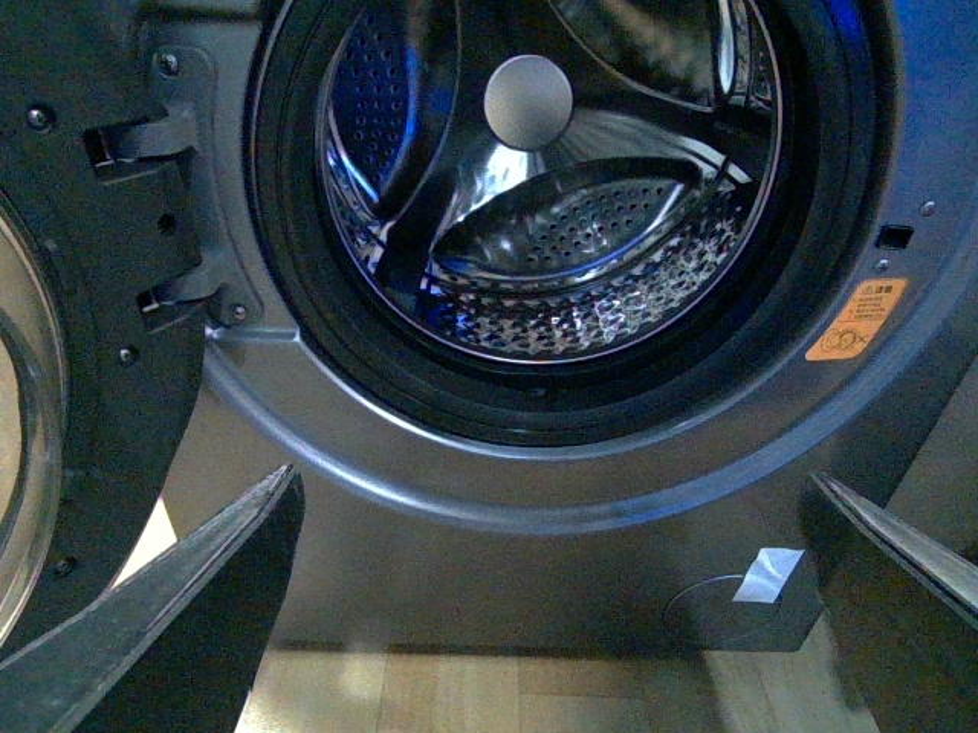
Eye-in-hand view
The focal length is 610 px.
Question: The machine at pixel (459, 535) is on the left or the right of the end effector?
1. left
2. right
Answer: 1

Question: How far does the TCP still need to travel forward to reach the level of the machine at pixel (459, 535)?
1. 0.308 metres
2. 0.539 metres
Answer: 1

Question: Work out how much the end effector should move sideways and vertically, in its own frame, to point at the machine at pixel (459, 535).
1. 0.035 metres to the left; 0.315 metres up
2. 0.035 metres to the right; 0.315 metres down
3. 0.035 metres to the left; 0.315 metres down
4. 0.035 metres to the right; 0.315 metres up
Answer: 3

